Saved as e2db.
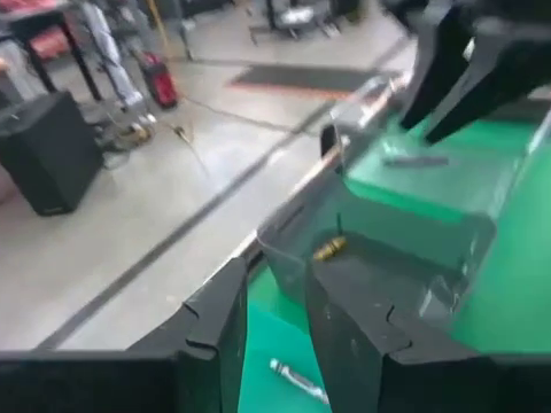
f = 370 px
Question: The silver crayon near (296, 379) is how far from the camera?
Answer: Roughly 1.1 ft

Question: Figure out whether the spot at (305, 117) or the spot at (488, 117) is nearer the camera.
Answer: The spot at (488, 117)

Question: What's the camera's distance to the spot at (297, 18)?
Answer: Roughly 13.6 ft

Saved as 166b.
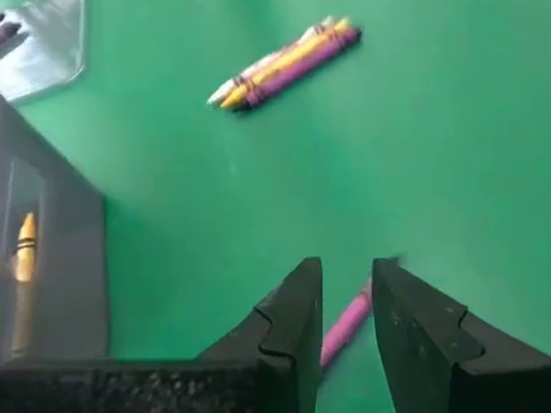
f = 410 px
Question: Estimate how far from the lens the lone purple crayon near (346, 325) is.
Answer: Roughly 0.6 ft

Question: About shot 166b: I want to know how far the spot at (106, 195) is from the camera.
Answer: Roughly 0.8 ft

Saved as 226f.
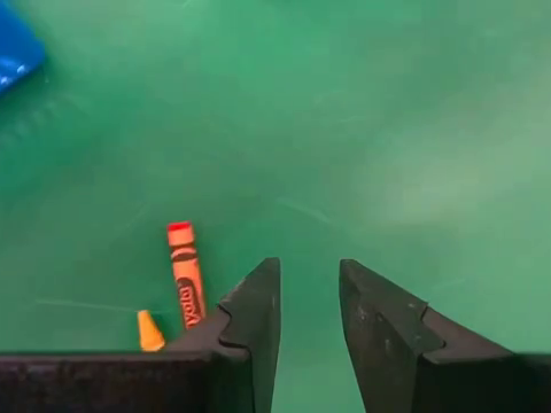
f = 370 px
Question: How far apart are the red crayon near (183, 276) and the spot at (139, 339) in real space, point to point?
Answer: Roughly 0.1 ft

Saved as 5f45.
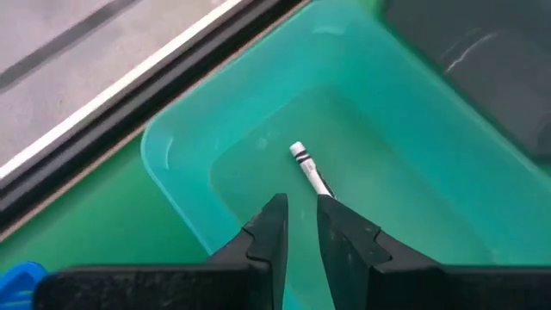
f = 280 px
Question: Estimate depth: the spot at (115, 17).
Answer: Roughly 3.2 ft

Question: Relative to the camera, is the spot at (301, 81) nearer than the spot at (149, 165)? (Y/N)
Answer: N

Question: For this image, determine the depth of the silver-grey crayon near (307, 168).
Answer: Roughly 0.6 ft

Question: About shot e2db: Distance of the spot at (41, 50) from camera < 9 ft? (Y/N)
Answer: N

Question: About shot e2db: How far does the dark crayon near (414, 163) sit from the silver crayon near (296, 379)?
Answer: Roughly 1.2 ft

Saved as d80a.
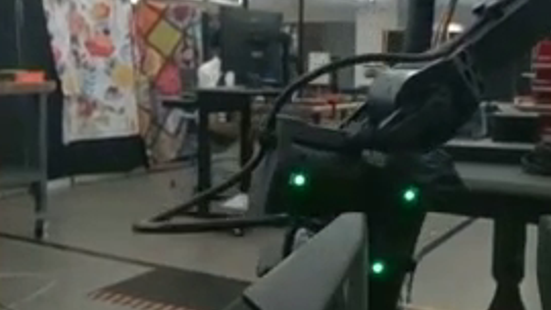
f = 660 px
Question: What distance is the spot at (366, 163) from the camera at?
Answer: Roughly 1.5 ft

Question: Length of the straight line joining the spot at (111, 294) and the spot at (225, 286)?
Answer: Roughly 1.8 ft

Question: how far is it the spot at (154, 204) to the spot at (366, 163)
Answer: Roughly 16.3 ft

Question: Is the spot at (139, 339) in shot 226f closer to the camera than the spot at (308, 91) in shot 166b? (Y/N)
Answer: Y

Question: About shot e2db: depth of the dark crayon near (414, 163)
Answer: Roughly 1.9 ft

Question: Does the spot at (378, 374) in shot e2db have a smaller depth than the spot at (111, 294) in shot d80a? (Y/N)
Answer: Y

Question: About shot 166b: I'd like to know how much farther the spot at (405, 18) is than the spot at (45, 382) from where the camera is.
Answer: Roughly 0.7 ft

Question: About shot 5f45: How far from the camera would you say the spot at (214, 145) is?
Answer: Roughly 0.6 ft

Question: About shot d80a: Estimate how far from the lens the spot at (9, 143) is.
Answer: Roughly 14.4 ft

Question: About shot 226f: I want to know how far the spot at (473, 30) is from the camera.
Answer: Roughly 0.5 ft

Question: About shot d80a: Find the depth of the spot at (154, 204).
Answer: Roughly 17.5 ft

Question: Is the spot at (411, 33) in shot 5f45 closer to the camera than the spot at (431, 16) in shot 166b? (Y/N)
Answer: Y

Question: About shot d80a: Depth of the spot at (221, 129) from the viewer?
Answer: Roughly 17.1 ft

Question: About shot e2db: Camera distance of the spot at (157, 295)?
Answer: Roughly 5.2 ft

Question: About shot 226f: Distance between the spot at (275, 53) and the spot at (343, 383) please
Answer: Roughly 0.4 ft

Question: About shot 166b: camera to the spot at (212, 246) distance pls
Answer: Roughly 0.7 ft

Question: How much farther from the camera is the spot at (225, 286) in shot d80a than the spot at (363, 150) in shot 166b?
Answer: 10.9 ft

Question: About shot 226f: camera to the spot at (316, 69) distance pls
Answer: Roughly 0.5 ft

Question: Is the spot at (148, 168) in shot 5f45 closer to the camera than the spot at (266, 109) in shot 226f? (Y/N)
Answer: Y

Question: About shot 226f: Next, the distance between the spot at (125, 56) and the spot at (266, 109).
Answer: Roughly 0.2 ft

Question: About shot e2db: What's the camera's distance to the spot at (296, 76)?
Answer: Roughly 10.8 ft

